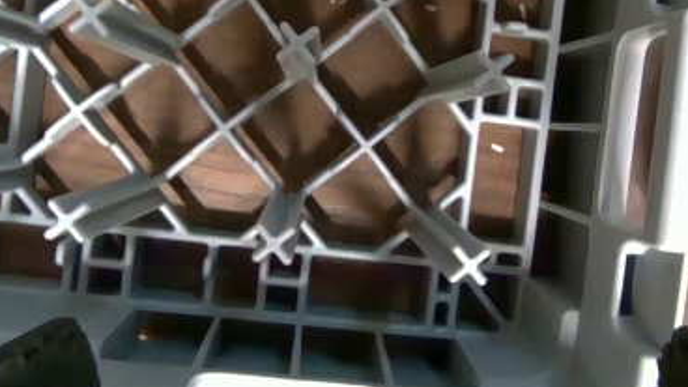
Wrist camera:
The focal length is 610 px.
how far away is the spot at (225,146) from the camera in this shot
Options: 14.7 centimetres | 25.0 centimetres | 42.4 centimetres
25.0 centimetres
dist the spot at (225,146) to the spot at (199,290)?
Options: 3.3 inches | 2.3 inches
2.3 inches
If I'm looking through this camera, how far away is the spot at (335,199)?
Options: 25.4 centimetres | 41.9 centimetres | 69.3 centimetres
25.4 centimetres
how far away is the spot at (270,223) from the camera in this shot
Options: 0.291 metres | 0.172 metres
0.172 metres
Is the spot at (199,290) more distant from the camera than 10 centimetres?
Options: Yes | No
Yes
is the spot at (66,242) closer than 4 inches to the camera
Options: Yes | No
No
